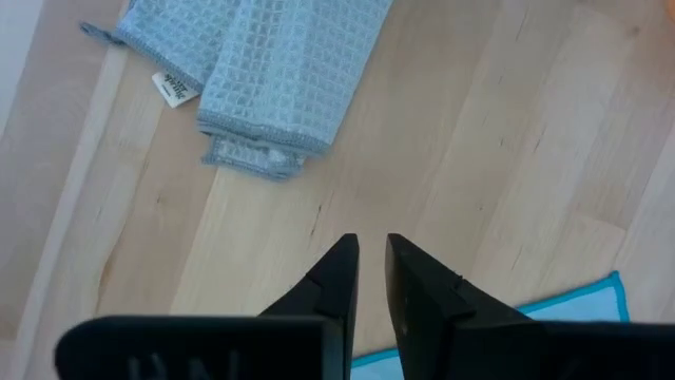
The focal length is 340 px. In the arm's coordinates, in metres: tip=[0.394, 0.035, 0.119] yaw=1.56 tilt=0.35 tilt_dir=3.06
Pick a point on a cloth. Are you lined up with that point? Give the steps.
Cloth: pixel (594, 302)
Where the gripper would land: (351, 221)
Error right in the picture ≈ 0.171 m
Error up in the picture ≈ -0.058 m
Picture right, in the arm's axes = (cos(yaw), sin(yaw)) = (cos(1.56), sin(1.56)) = (0.011, 1.000)
Picture up, in the arm's axes = (-sin(yaw), cos(yaw)) = (-1.000, 0.011)
Move = error right * picture right + error up * picture up = 0.171 * (0.011, 1.000) + (-0.058) * (-1.000, 0.011) = (0.060, 0.170) m
Target = tip + move = (0.394, 0.035) + (0.060, 0.170) = (0.454, 0.205) m
Distance to move = sqrt(0.060^2 + 0.170^2) = 0.180 m
Lined up (within 0.02 m)? 0.180 >= 0.02, so no
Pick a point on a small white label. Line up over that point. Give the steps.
Small white label: pixel (176, 93)
Where the gripper would land: (351, 221)
Error right in the picture ≈ -0.117 m
Error up in the picture ≈ 0.086 m
Picture right, in the arm's axes = (cos(yaw), sin(yaw)) = (cos(1.56), sin(1.56)) = (0.011, 1.000)
Picture up, in the arm's axes = (-sin(yaw), cos(yaw)) = (-1.000, 0.011)
Move = error right * picture right + error up * picture up = -0.117 * (0.011, 1.000) + 0.086 * (-1.000, 0.011) = (-0.087, -0.116) m
Target = tip + move = (0.394, 0.035) + (-0.087, -0.116) = (0.307, -0.081) m
Distance to move = sqrt((-0.087)^2 + (-0.116)^2) = 0.145 m
Lined up before the move (within 0.02 m)? 0.145 >= 0.02, so no
